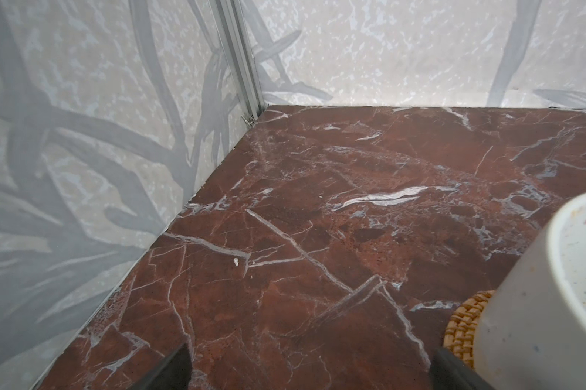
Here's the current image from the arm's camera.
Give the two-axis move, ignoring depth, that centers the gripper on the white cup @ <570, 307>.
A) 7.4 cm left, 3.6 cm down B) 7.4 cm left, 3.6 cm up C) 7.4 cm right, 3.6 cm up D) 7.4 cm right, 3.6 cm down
C
